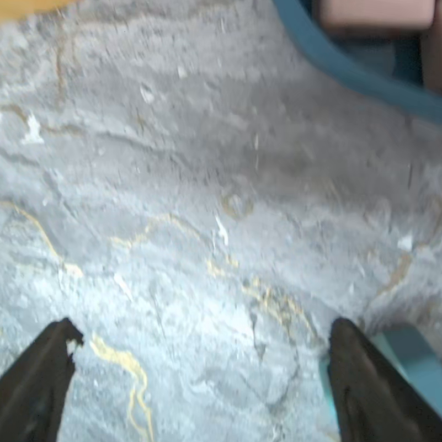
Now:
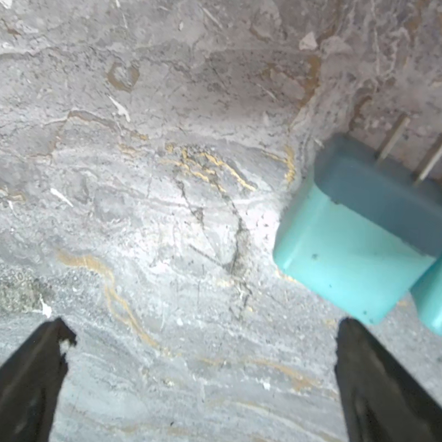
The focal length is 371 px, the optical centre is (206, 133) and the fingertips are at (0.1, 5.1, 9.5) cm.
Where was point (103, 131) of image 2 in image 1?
[196, 243]
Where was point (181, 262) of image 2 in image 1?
[225, 389]
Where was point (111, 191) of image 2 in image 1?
[180, 300]
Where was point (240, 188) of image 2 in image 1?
[308, 339]
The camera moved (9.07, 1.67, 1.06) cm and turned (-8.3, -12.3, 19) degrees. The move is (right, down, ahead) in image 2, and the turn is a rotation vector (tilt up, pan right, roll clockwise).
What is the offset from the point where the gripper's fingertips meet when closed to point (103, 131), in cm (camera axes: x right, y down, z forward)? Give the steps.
In image 1: (196, 243)
Lens distortion: small
Corrected for the turn = (196, 243) rotated by (8.3, 12.3, -19) degrees = (302, 174)
Disparity in x = 302 - 103 = 199 px
Pixels from centre = 302 - 206 = 96 px
Depth = (focal length * move right - pixels from centre * move ahead) / disparity = (371 * 9.07 - 96 * 1.06) / 199 = (3364.97 - 101.76) / 199 = 3263.21 / 199 = 16.4 cm
Right of the camera = (x - centre x) * depth / focal length = (103 - 206) * 16.4 / 371 = -4.6 cm
Down from the camera = (y - centre y) * depth / focal length = (131 - 133) * 16.4 / 371 = -0.1 cm
Offset = (right, down, depth) - fingertips = (-4.6, -0.1, 16.4) - (0.1, 5.1, 9.5) = (-4.7, -5.2, 6.9) cm
Would the fingertips close on that exact spot? no
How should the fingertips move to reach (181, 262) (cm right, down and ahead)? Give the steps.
In image 1: (225, 389)
Lens distortion: small
Corrected for the turn = (225, 389) rotated by (8.3, 12.3, -19) degrees = (374, 297)
Disparity in x = 374 - 181 = 193 px
Pixels from centre = 374 - 206 = 168 px
Depth = (focal length * move right - pixels from centre * move ahead) / disparity = (371 * 9.07 - 168 * 1.06) / 193 = (3364.97 - 178.08) / 193 = 3186.89 / 193 = 16.5 cm
Right of the camera ≈ -1.1 cm
Down from the camera ≈ 5.4 cm
Offset = (right, down, depth) - fingertips = (-1.1, 5.4, 16.5) - (0.1, 5.1, 9.5) = (-1.2, 0.3, 7.0) cm
Would the fingertips close on that exact spot? no
